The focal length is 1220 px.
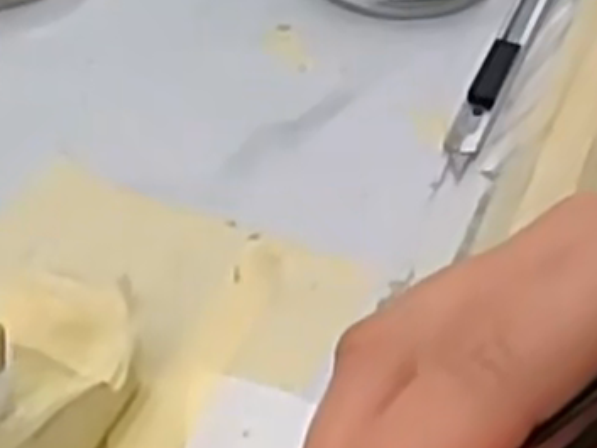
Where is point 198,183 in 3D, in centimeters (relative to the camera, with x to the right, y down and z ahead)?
(-3.1, -1.3, 38.3)

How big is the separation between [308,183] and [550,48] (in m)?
0.106

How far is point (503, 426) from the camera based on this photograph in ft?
0.525

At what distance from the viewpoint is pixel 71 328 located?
11.65 inches

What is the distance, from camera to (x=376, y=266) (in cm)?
35.5

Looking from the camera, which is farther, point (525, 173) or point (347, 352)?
point (525, 173)

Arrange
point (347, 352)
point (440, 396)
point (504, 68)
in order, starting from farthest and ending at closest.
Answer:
point (504, 68), point (347, 352), point (440, 396)

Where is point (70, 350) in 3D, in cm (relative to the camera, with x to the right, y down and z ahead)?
(-5.3, 3.0, 29.1)

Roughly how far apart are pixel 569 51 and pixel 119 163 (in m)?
0.158

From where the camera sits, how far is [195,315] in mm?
339

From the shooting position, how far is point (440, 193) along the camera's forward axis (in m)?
0.379

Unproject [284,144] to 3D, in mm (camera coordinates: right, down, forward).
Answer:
(-4, -26, 396)

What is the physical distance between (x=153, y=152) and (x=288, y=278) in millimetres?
69

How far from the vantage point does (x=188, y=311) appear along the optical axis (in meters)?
0.339

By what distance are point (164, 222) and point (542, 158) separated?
0.119 meters

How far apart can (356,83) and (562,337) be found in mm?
260

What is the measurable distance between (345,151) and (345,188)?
0.019 metres

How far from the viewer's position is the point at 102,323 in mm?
297

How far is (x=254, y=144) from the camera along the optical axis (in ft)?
1.294

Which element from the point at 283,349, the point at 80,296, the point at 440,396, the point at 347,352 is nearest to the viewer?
the point at 440,396

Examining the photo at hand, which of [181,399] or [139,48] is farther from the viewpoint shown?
[139,48]

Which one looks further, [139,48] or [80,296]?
[139,48]

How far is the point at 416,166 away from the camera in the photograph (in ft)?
1.266
